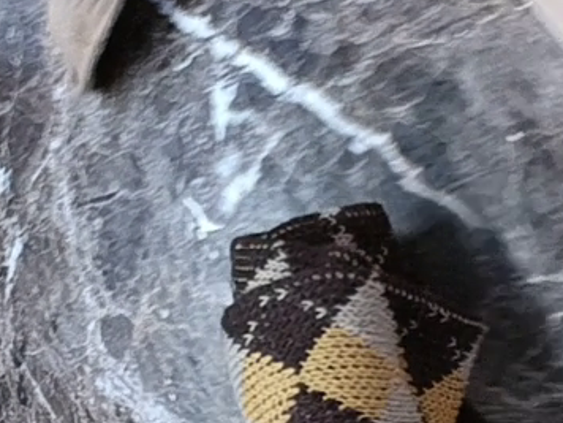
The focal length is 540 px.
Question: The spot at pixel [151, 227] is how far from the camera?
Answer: 17.2 centimeters

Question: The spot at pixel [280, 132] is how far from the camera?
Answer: 15.1 centimeters

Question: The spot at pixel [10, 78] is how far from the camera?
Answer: 25.5 centimeters

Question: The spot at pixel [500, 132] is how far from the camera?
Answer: 11.7 centimeters

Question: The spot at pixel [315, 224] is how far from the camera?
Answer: 10.6 centimeters

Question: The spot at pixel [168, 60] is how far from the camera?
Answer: 18.5 centimeters

